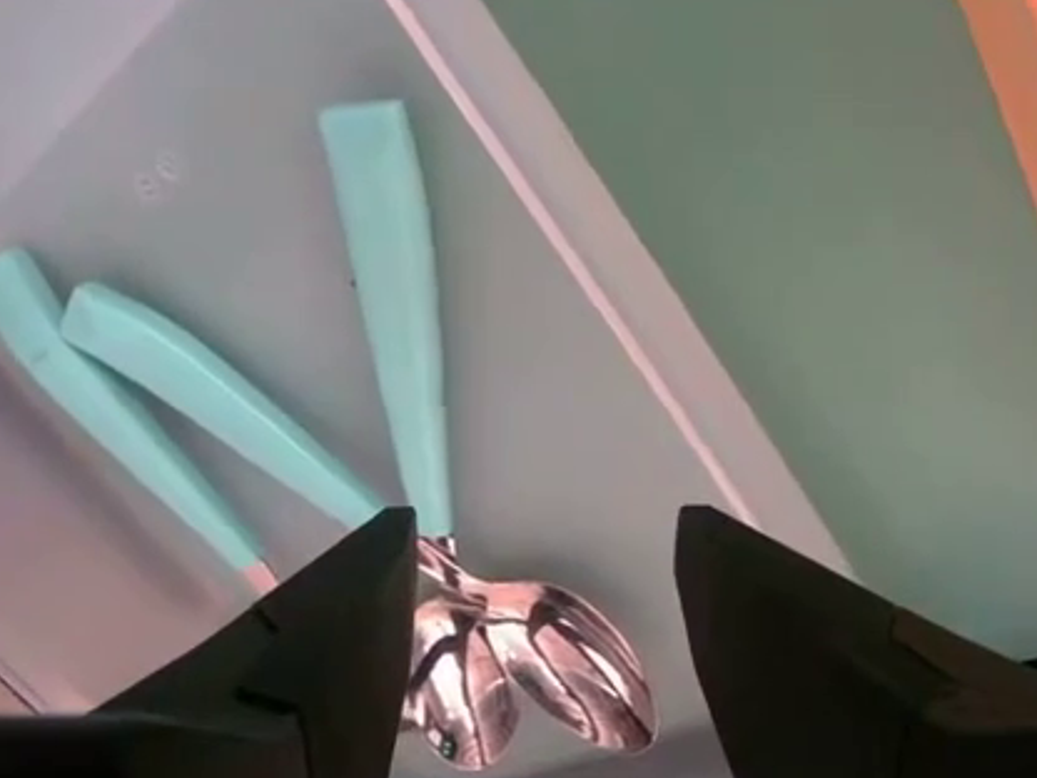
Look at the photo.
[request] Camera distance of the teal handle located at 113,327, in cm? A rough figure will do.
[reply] 21cm
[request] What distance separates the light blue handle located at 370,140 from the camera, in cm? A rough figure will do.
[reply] 17cm
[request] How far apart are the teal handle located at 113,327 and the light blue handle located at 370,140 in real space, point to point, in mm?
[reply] 86mm
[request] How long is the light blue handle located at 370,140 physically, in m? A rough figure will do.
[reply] 0.11m
